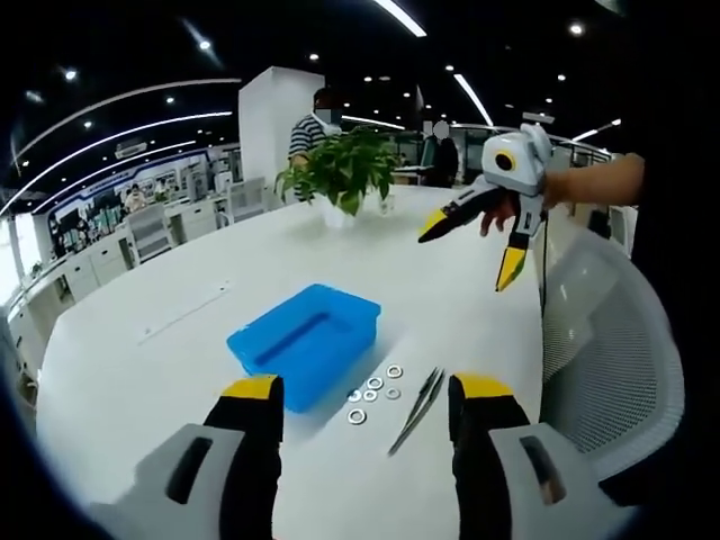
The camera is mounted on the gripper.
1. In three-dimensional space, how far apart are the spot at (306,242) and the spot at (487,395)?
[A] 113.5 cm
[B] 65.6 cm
B
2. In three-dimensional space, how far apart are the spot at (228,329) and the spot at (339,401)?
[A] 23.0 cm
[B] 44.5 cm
A
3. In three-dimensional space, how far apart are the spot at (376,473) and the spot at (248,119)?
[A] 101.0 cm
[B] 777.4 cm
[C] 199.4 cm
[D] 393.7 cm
D
